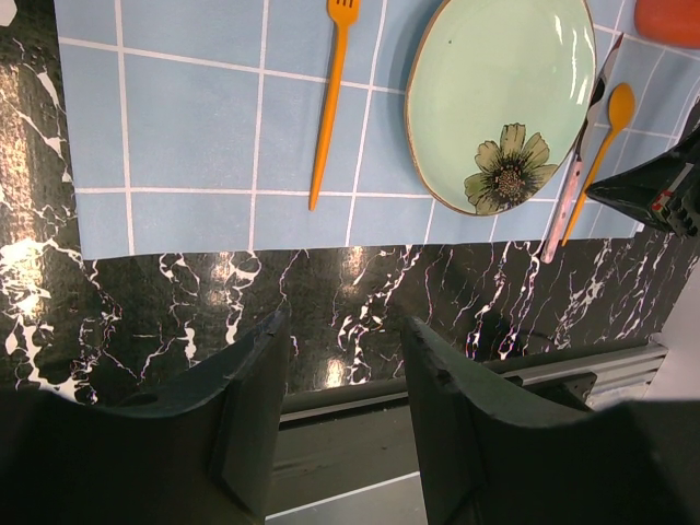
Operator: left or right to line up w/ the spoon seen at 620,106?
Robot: right
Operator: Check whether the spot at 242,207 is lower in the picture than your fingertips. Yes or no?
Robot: no
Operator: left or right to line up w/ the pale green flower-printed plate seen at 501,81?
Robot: right
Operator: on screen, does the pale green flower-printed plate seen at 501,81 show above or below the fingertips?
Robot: above
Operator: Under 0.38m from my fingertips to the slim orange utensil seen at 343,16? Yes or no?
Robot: yes
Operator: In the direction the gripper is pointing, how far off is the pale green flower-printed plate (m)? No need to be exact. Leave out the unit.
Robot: 0.27
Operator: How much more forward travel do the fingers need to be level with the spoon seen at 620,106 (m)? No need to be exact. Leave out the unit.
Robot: 0.33
